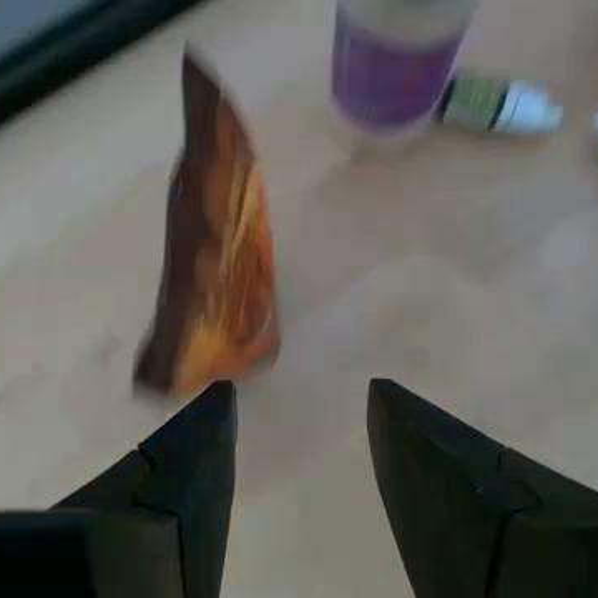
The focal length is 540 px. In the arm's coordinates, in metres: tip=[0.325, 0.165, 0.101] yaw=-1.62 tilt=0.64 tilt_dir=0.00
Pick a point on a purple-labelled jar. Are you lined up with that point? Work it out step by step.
Purple-labelled jar: at (394, 68)
Where the gripper would land if it went straight down: (285, 429)
Offset right in the picture ≈ 0.038 m
Offset up in the picture ≈ 0.117 m
Picture right, in the arm's axes = (cos(yaw), sin(yaw)) = (cos(-1.62), sin(-1.62)) = (-0.049, -0.999)
Picture up, in the arm's axes = (-sin(yaw), cos(yaw)) = (0.999, -0.049)
Move = offset right * picture right + offset up * picture up = 0.038 * (-0.049, -0.999) + 0.117 * (0.999, -0.049) = (0.115, -0.044) m
Goal = tip + move = (0.325, 0.165) + (0.115, -0.044) = (0.440, 0.121) m
Length of the move = sqrt(0.115^2 + (-0.044)^2) = 0.123 m
Lined up (within 0.02 m)? 0.123 >= 0.02, so no
